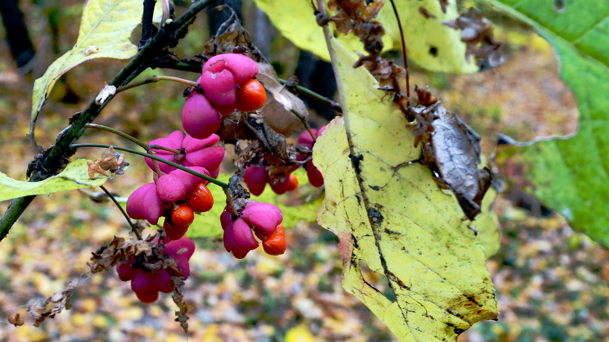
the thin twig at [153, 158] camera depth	17.1 cm
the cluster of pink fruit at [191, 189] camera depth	17.8 cm
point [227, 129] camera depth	20.2 cm
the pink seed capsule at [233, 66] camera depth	17.2 cm
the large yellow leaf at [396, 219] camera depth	17.5 cm
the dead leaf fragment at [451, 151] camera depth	17.0 cm
